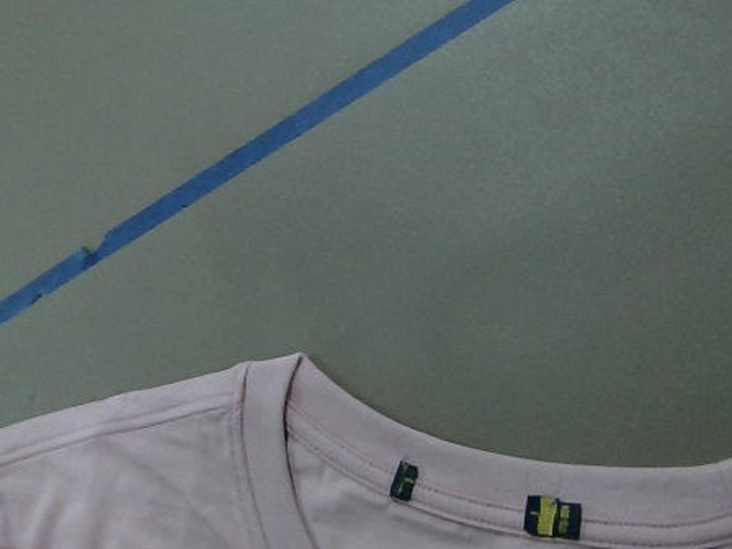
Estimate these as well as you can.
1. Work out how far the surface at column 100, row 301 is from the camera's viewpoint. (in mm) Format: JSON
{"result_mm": 314}
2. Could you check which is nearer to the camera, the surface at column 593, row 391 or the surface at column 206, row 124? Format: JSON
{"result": "surface at column 593, row 391"}
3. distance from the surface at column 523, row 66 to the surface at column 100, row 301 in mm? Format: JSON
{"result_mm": 191}
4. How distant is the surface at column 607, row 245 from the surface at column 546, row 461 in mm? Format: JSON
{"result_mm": 74}
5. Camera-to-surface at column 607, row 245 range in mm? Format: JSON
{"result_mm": 250}
